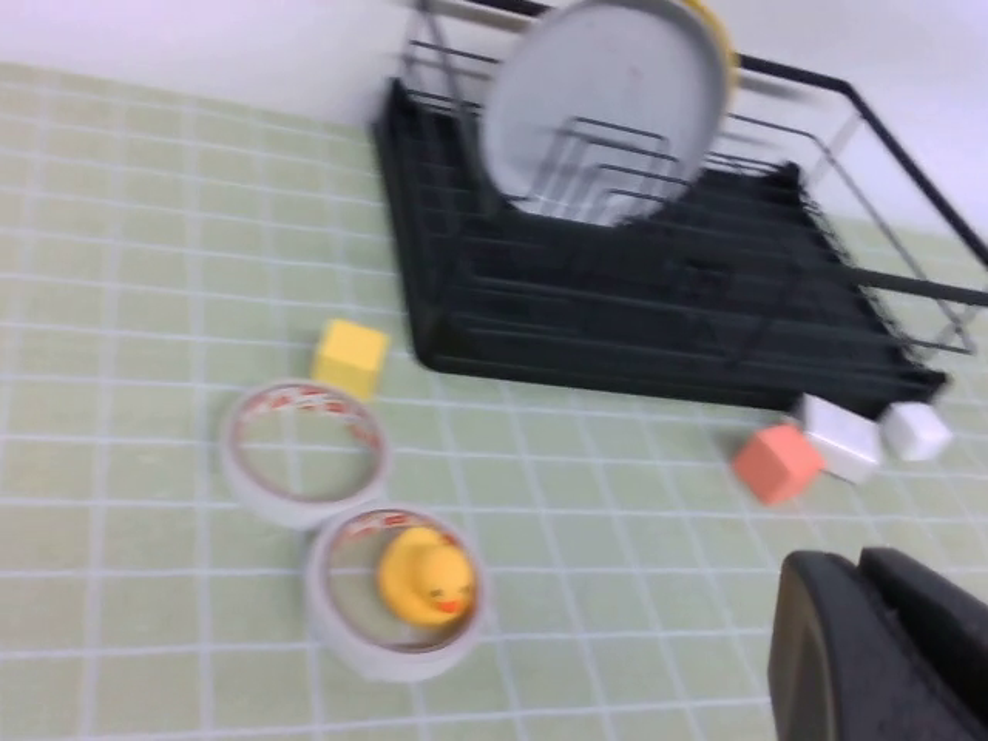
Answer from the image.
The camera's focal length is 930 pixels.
**Tell me the width of the duck in the real world.**
I'd estimate 0.052 meters.

**For a two-finger grasp, how wide is the orange cube?**
I'd say 0.049 meters.

**Work out whether the orange cube or the tape roll located at (272,502) is the more distant one.**
I think the orange cube.

**Is the tape roll located at (272,502)'s width bigger than 0.2 meters? Yes or no?**
no

